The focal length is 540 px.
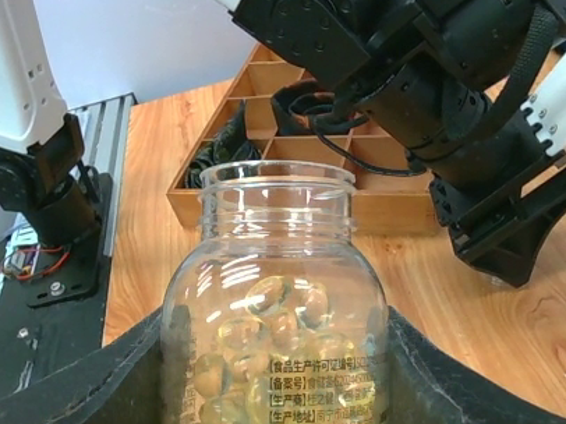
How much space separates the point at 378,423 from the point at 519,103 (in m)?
0.240

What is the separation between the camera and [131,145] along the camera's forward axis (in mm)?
726

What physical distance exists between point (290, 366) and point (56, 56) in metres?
0.802

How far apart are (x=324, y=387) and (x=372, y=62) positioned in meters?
0.239

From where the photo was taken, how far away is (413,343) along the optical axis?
10.8cm

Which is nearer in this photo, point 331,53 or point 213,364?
point 213,364

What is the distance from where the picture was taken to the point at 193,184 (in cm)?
55.2

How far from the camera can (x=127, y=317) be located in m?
0.497

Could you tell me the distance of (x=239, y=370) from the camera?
0.325 ft

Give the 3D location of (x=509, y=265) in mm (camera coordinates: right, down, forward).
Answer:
(167, 40, 392)

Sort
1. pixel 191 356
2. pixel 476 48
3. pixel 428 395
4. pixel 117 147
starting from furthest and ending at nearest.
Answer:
pixel 117 147 → pixel 476 48 → pixel 191 356 → pixel 428 395

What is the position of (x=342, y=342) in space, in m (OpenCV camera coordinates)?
(0.011, 0.025, 0.102)

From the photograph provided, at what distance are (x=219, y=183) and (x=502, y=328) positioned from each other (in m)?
0.352

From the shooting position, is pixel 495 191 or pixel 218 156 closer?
pixel 495 191

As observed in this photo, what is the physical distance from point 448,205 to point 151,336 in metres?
0.304

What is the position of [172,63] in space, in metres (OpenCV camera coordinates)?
(-0.161, -0.216, 0.812)

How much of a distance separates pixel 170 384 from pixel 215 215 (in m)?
0.036

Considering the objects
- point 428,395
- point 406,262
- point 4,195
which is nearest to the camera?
point 428,395

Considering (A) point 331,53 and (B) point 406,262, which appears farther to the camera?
(B) point 406,262

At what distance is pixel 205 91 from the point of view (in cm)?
79.6

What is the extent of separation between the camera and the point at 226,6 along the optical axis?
31.0cm

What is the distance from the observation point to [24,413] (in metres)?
0.074

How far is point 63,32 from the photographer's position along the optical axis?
76.9cm
